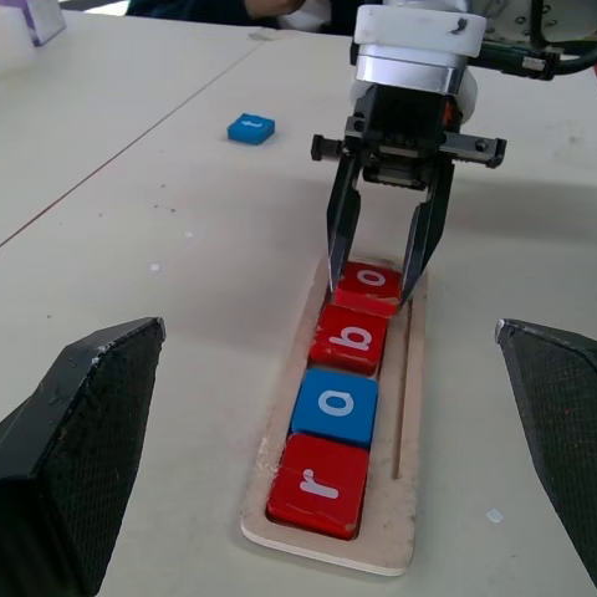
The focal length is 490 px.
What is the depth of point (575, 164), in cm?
37.5
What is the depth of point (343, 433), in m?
0.186
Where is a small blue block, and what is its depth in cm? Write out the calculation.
Pixel: (251, 129)
Opposite edges: (231, 125), (272, 133)
Span in pixels = √((272 − 231)² + (133 − 125)²) = 42 px
Physical span ≈ 3.3 cm
Depth = focal length × physical span / span in pixels = 490 × 3.3 / 42 = 38.5 cm
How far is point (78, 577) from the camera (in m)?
0.066
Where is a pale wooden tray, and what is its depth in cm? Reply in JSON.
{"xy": [381, 550], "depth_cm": 15.8}
